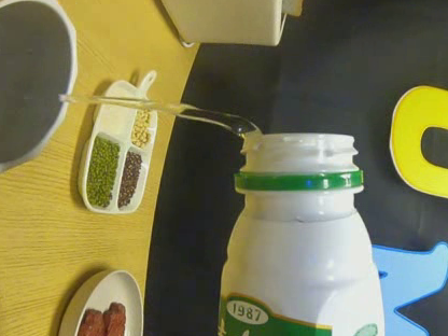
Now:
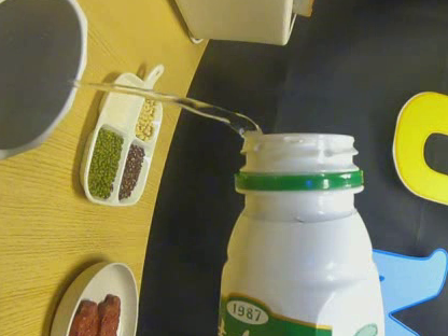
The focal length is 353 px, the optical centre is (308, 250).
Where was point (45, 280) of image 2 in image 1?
[49, 291]
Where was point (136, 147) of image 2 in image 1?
[132, 154]
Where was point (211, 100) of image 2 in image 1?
[206, 104]
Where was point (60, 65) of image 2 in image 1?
[51, 75]
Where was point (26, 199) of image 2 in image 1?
[25, 211]
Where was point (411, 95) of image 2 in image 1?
[406, 90]
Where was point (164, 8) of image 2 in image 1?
[153, 13]
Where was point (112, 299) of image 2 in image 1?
[117, 307]
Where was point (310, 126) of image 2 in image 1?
[308, 126]
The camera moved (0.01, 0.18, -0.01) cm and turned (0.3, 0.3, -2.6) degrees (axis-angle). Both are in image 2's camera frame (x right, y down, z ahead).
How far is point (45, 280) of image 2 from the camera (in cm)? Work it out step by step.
In image 1: (49, 291)
Lens distortion: too large to triangulate
Estimated depth ≈ 31.7 cm
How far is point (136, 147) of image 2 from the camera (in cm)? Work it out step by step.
In image 1: (132, 154)
Lens distortion: too large to triangulate
Estimated depth ≈ 50.1 cm
